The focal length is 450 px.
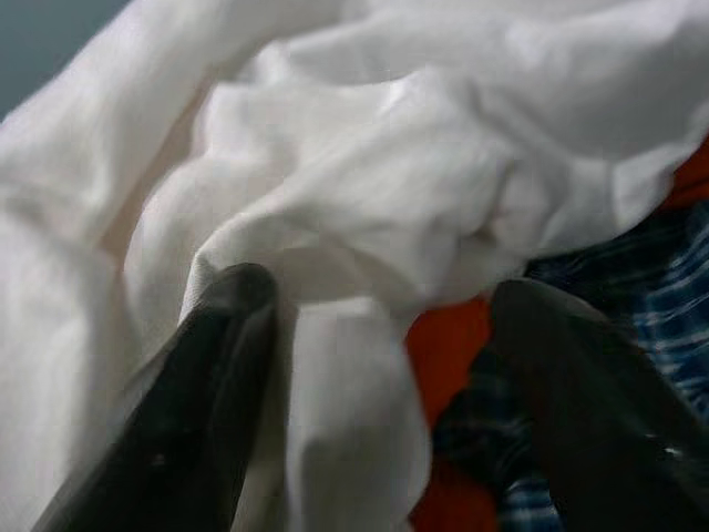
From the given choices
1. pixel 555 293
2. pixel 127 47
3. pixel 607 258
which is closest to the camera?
pixel 555 293

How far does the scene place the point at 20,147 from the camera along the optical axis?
10.2 cm

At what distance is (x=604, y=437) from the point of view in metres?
0.06

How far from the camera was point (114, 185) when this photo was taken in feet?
0.34

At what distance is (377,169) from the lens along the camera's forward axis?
104mm

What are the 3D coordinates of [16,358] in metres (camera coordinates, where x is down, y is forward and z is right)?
(0.018, 0.088, -0.067)

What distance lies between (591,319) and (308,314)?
5.2 cm

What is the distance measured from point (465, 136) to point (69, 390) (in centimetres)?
9.8

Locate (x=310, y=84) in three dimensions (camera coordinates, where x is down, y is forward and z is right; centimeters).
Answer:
(-4.8, 11.9, -1.2)

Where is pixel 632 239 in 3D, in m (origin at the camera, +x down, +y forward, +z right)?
(-0.012, 0.197, 0.122)

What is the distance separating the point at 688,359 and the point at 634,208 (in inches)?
2.39

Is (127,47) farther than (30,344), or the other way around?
(127,47)

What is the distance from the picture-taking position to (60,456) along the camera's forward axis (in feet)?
0.26

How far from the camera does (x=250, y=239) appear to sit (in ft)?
0.32

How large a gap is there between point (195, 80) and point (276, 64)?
2.1 cm

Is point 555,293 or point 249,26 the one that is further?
point 249,26

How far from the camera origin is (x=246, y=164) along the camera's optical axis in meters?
0.11

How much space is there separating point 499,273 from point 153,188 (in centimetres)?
9.7

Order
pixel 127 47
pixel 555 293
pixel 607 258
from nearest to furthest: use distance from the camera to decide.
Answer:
pixel 555 293, pixel 127 47, pixel 607 258

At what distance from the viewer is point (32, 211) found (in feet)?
0.33

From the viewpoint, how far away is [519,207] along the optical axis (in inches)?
4.57

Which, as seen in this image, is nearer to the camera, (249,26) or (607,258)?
(249,26)

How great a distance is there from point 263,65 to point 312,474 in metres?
0.10
